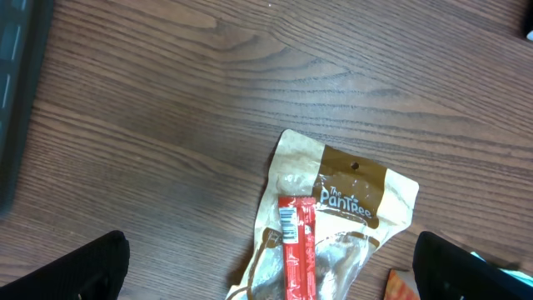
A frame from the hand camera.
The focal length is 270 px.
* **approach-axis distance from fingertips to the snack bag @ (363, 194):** 14 cm
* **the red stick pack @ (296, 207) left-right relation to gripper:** right
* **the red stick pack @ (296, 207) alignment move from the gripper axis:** right 3 cm, then down 8 cm
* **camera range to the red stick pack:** 24 cm
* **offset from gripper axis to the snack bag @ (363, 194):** right 9 cm, then down 8 cm
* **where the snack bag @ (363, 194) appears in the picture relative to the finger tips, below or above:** above
